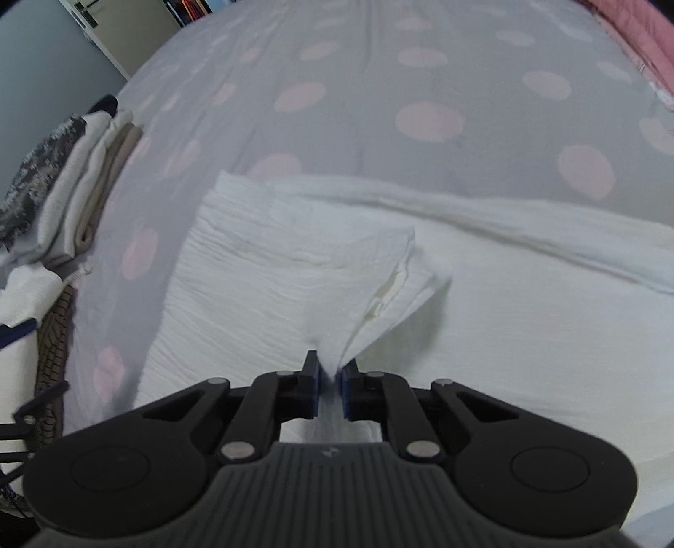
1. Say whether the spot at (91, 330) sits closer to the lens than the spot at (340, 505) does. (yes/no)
No.
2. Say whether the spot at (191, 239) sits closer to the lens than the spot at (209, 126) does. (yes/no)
Yes.
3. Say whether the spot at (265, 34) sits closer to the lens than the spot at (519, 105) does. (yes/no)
No.
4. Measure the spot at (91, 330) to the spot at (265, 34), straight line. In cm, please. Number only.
70.8
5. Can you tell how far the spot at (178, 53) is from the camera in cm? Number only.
76.9
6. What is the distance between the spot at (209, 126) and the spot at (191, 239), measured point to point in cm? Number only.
22.5
